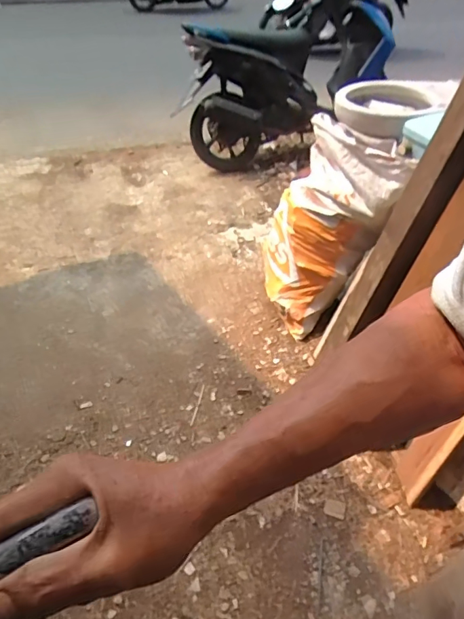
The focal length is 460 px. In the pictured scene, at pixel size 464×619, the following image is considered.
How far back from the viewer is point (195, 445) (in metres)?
1.395

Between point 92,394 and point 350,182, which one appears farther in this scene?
point 92,394

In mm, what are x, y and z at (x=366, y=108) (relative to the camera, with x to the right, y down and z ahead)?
(422, -630, 1451)

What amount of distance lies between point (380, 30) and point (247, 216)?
3.340ft

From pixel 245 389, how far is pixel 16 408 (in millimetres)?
729

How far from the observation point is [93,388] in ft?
5.001

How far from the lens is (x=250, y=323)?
1752mm

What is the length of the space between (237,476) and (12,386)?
4.761ft

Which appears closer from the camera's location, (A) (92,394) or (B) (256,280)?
(A) (92,394)

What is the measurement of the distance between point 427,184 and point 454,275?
0.867m

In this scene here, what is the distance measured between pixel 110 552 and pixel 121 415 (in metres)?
1.263

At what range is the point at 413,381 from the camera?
12.42 inches

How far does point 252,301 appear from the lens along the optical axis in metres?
1.834

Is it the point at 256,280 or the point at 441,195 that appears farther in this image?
the point at 256,280

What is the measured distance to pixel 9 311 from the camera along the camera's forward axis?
1.775 metres

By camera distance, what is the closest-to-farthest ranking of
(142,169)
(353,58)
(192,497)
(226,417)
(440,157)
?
1. (192,497)
2. (440,157)
3. (226,417)
4. (353,58)
5. (142,169)

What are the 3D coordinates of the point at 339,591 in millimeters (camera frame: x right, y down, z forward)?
(252, 661, 1086)

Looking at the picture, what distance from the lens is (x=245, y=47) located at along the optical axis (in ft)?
7.312

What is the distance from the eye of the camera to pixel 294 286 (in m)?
1.616

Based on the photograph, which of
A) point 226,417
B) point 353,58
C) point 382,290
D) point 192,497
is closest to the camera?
point 192,497

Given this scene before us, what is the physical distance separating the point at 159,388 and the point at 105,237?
0.925 m

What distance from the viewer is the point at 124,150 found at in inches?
100.38

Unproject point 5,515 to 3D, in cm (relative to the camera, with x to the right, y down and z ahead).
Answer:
(-12.1, 11.0, 24.8)
